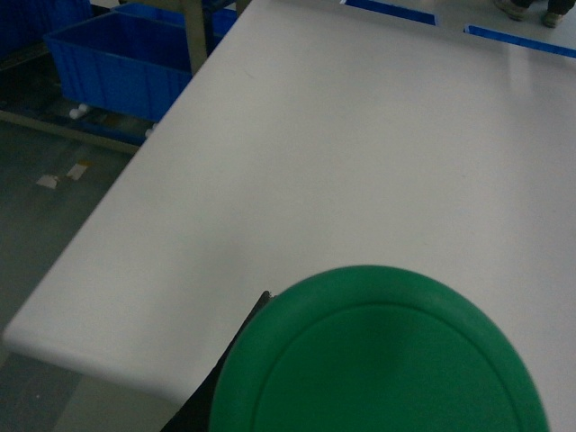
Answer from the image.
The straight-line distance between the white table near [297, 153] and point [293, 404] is 26 cm.
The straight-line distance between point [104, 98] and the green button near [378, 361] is 119 cm.
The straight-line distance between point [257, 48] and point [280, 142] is 16 cm.
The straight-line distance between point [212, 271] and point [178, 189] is 8 cm.
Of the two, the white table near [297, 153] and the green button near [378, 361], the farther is the white table.
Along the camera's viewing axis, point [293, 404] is 7 cm out.
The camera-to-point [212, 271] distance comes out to 24 cm.
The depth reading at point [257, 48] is 41 cm.
